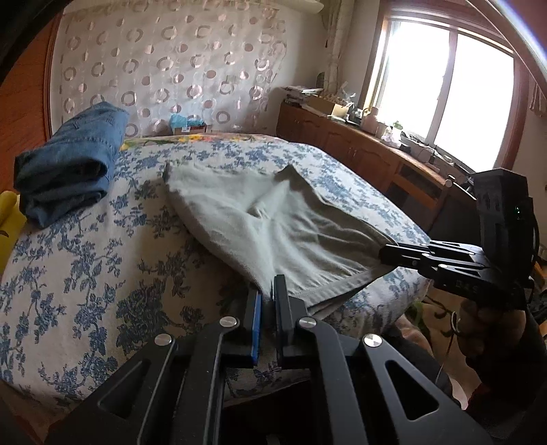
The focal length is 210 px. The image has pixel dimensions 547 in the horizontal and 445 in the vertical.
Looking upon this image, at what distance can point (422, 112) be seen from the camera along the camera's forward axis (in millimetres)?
1216

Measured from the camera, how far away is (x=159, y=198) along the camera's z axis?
10.15 inches

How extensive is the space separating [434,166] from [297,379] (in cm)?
168.5

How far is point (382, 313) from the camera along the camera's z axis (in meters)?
0.183

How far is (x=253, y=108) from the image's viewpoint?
1.953 metres

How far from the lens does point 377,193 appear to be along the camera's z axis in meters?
0.414

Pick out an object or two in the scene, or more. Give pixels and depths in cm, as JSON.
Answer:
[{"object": "grey pants", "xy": [274, 226], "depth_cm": 21.1}]

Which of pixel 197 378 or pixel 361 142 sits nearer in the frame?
pixel 197 378

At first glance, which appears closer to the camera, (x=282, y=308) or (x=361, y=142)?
(x=282, y=308)

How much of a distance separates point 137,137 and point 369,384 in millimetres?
2220

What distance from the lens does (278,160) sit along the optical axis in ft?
1.415

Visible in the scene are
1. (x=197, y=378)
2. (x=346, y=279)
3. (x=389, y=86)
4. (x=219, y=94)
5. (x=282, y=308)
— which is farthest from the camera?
(x=219, y=94)

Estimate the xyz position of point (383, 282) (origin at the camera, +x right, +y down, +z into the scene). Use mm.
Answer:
(133, 60, 214)

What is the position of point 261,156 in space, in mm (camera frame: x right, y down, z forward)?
(-15, -155, 427)

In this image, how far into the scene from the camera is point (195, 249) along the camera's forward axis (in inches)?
8.05

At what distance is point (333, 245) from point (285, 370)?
0.401 ft

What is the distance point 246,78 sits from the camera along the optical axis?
170.6 cm

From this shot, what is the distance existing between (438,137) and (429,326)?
5.221ft
